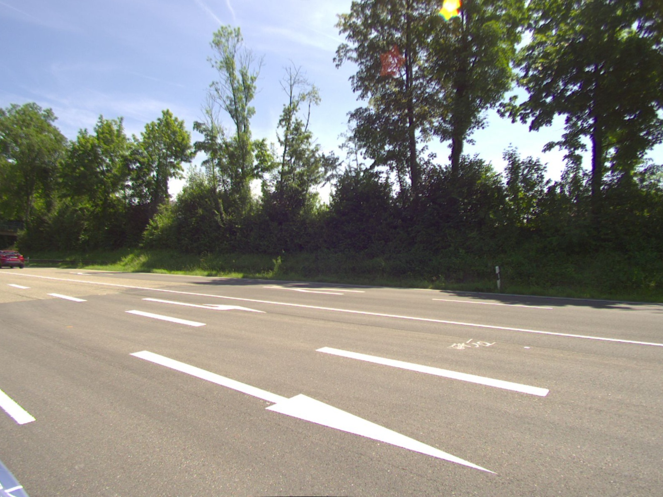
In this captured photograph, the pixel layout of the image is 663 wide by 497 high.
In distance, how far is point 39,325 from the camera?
8.00 metres

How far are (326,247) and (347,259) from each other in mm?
2003

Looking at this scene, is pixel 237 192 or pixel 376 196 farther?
pixel 237 192

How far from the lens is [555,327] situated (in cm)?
751

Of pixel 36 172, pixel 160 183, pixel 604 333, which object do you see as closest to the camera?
pixel 604 333

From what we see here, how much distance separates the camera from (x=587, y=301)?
40.3 feet

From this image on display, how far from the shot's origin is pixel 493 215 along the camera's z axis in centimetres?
1899

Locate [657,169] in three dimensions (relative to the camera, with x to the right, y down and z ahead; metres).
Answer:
(12.57, -2.99, 16.73)

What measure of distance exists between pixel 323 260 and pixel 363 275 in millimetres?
3258

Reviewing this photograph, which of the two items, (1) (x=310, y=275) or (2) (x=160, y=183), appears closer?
(1) (x=310, y=275)

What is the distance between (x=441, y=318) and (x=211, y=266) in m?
23.0

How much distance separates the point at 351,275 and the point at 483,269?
258 inches

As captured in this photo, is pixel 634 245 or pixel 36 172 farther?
pixel 36 172

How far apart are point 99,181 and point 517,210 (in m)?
38.3

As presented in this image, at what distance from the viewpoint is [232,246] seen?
99.5 feet

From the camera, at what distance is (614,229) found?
56.0 ft

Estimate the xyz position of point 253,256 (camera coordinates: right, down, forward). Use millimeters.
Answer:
(-5386, 522, 28394)

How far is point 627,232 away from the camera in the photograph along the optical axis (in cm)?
1693

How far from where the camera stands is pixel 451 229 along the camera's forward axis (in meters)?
20.4

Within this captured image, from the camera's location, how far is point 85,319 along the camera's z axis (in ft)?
28.6

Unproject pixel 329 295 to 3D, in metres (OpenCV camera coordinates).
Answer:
(-0.08, 1.42, 12.88)

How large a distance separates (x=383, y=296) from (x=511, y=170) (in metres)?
11.4

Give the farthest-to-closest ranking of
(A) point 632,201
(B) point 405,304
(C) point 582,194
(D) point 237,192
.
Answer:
(D) point 237,192, (C) point 582,194, (A) point 632,201, (B) point 405,304
